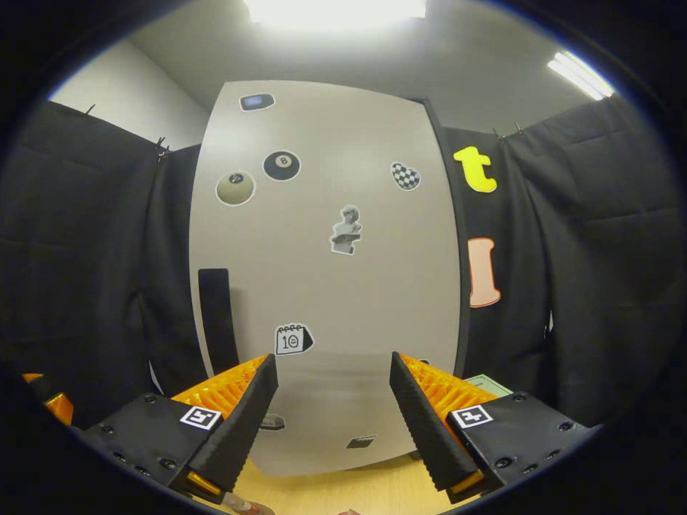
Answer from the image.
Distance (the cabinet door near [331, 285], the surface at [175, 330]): 28.7 inches
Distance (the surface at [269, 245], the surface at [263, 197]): 2.4 inches
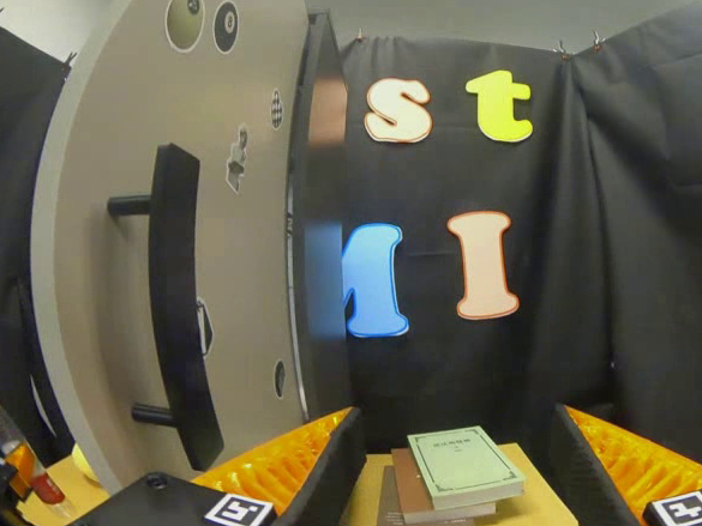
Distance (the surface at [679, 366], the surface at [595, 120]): 29.3 inches
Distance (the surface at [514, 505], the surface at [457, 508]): 5.5 inches
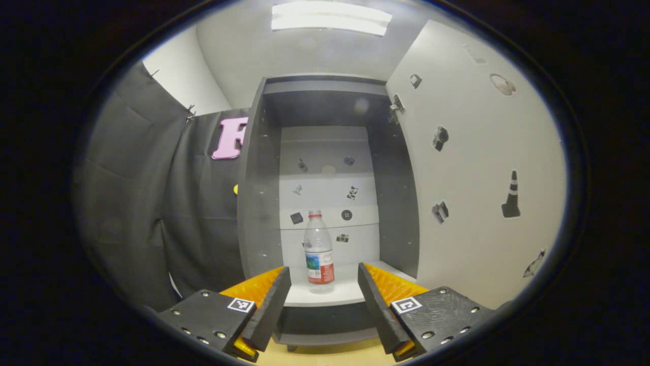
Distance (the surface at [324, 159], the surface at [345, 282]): 19.8 inches
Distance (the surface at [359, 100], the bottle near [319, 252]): 20.1 inches
